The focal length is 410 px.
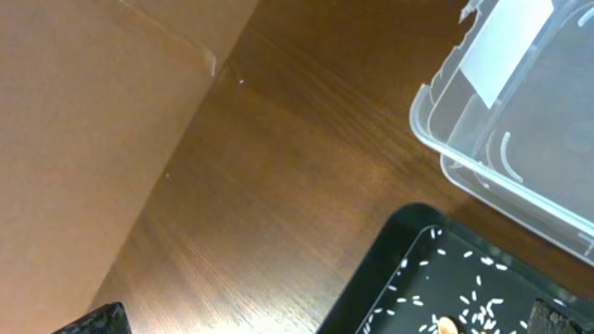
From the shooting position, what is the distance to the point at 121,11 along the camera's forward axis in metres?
0.44

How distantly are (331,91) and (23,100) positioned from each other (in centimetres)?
29.7

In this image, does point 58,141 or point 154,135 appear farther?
point 154,135

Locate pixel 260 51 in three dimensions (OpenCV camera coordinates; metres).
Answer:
(-0.042, -0.138, 0.497)

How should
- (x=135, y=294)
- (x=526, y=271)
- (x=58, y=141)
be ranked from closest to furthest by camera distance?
(x=526, y=271) → (x=58, y=141) → (x=135, y=294)

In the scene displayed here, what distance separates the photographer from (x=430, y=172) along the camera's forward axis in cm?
32.1

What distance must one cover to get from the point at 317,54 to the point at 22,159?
0.32 m

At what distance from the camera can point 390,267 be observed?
308 mm

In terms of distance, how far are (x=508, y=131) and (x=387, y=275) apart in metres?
0.14

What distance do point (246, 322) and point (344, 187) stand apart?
16.1 cm

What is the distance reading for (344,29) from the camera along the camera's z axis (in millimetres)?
424

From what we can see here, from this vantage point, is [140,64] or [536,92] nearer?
[536,92]

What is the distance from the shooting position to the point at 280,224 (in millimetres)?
401

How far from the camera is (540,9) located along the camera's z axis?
10.23 inches

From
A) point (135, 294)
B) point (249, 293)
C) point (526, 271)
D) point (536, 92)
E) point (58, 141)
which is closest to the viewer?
point (526, 271)

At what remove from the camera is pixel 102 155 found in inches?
19.10

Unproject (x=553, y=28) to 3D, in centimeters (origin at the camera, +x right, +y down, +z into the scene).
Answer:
(18.9, -10.2, 28.7)

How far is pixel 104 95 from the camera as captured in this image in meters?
0.46

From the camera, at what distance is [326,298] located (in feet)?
1.14

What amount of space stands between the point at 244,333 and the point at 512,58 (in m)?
0.33

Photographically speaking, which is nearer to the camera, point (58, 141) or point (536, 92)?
point (536, 92)

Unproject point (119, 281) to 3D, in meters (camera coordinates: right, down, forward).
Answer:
(-0.225, 0.147, 0.537)

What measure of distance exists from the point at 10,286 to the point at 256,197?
303 mm
